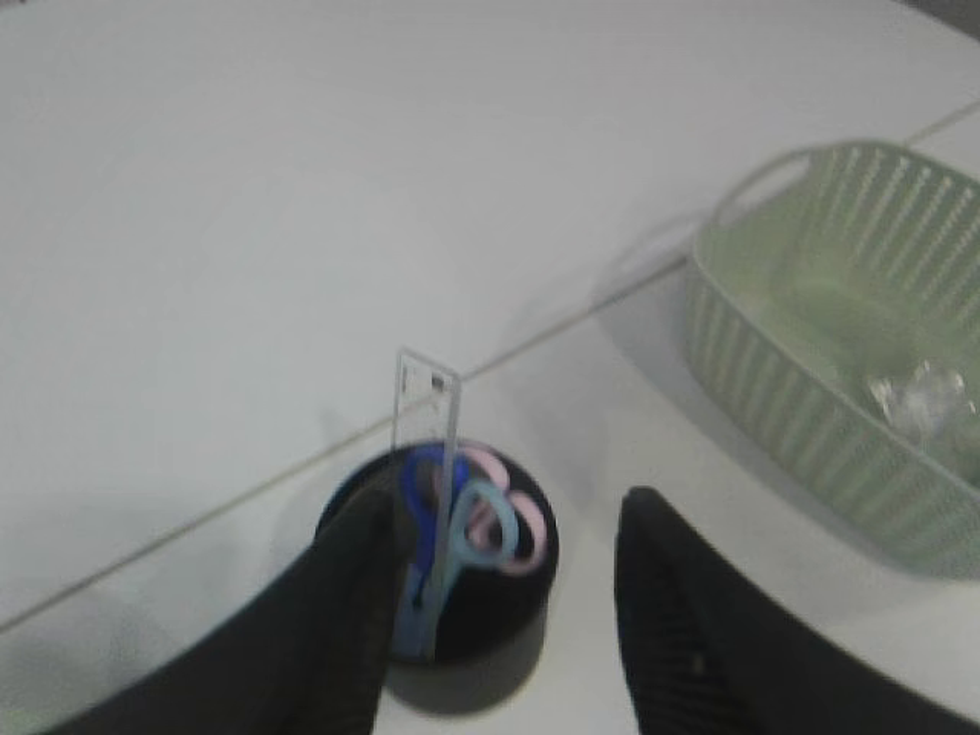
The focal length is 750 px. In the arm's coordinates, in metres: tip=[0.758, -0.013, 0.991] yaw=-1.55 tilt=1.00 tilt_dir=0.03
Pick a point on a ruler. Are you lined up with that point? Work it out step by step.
Ruler: pixel (424, 460)
Going straight down, the gripper lands: below the image
Offset right in the image ≈ -0.026 m
Offset up in the image ≈ 0.075 m
Image right, in the arm's axes = (cos(yaw), sin(yaw)) = (cos(-1.55), sin(-1.55)) = (0.021, -1.000)
Image up, in the arm's axes = (-sin(yaw), cos(yaw)) = (1.000, 0.021)
Move = offset right × image right + offset up × image up = -0.026 × (0.021, -1.000) + 0.075 × (1.000, 0.021) = (0.074, 0.028) m
New position = tip + move = (0.758, -0.013) + (0.074, 0.028) = (0.832, 0.015) m
Distance to move = √(0.074² + 0.028²) = 0.079 m
Lined up (within 0.02 m)? 0.079 ≥ 0.02, so no
